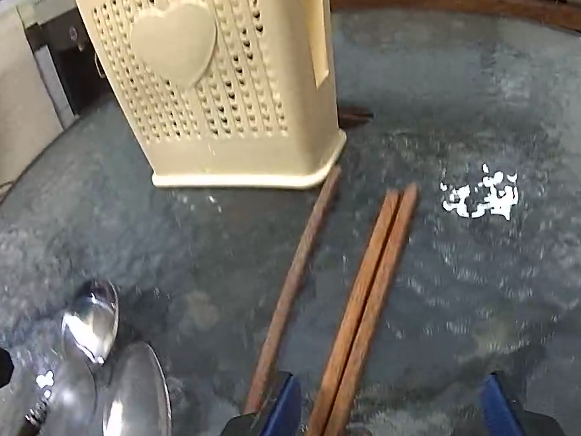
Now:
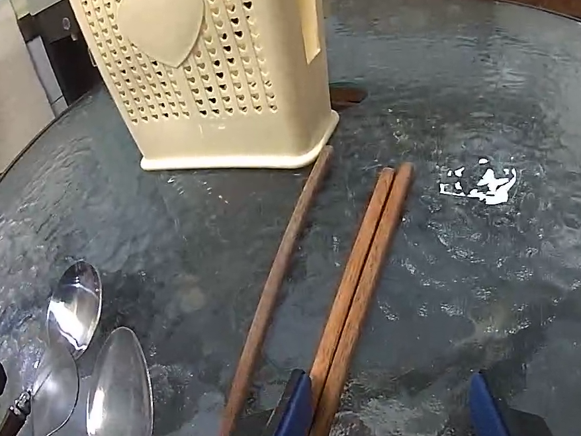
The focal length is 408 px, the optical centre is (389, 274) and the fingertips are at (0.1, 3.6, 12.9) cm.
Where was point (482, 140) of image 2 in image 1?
[485, 161]
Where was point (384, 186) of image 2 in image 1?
[390, 207]
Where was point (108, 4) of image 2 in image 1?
[121, 24]
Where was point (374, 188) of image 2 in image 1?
[381, 209]
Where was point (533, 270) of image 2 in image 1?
[533, 289]
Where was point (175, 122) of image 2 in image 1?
[187, 140]
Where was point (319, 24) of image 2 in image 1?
[328, 47]
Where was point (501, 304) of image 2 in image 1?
[503, 322]
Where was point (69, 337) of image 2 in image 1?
[85, 350]
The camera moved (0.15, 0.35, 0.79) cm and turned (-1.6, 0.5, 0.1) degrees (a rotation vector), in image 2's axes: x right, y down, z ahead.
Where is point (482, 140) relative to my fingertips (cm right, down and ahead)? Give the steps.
Same point in image 1: (485, 161)
Lens distortion: small
Corrected for the turn = (485, 161) rotated by (1.6, -0.5, -0.1) degrees = (482, 149)
Shift in y = 149 - 140 = 9 px, too small to triangulate
Estimated depth ~ 23.0 cm
Right of the camera ~ 5.6 cm
Down from the camera ~ -8.0 cm
From the fingertips = (right, down, depth) - fingertips = (5.6, -8.0, 23.0) - (0.1, 3.6, 12.9) = (5.5, -11.6, 10.1) cm
Between the fingers? no
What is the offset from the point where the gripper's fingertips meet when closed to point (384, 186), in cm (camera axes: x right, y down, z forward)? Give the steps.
Same point in image 1: (390, 207)
Lens distortion: small
Corrected for the turn = (390, 207) rotated by (1.6, -0.5, -0.1) degrees = (386, 195)
Shift in y = 195 - 186 = 9 px, too small to triangulate
Estimated depth ~ 19.8 cm
Right of the camera = (x - centre x) * depth / focal length = (384 - 389) * 19.8 / 408 = -0.2 cm
Down from the camera = (y - centre y) * depth / focal length = (186 - 274) * 19.8 / 408 = -4.3 cm
From the fingertips = (right, down, depth) - fingertips = (-0.2, -4.3, 19.8) - (0.1, 3.6, 12.9) = (-0.3, -7.9, 6.9) cm
Between the fingers? no
